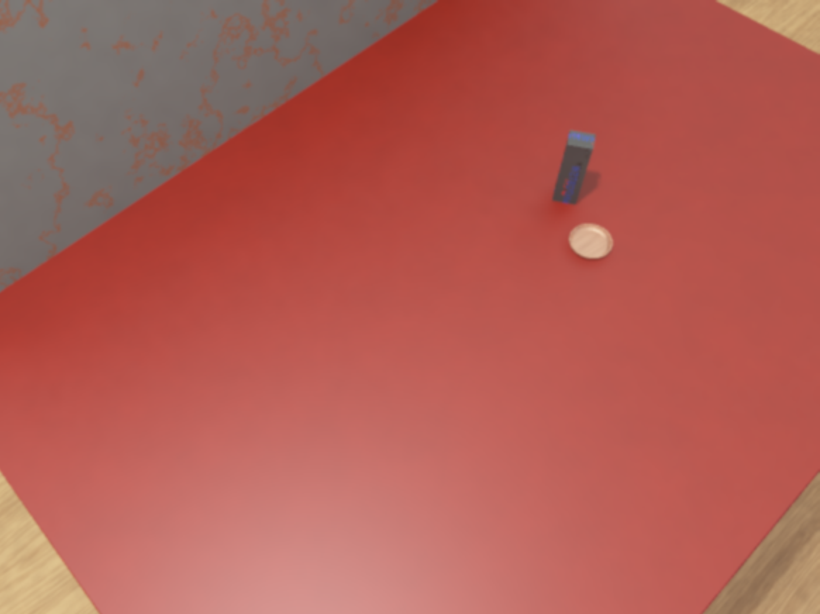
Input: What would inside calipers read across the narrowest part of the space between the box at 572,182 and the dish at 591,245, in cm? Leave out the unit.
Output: 4.3
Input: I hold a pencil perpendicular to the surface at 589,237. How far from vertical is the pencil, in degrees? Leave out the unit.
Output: 1
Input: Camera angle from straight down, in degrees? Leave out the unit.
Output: 32
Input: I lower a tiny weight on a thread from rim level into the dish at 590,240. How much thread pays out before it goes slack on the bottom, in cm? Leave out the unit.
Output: 0.7
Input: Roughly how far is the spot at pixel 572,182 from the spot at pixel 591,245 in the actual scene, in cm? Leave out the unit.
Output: 9.5
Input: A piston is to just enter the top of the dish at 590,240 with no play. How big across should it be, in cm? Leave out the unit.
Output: 5.7
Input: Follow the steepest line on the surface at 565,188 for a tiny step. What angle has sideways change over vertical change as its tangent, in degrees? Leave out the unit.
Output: 0
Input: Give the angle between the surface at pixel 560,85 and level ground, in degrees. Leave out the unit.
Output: 0
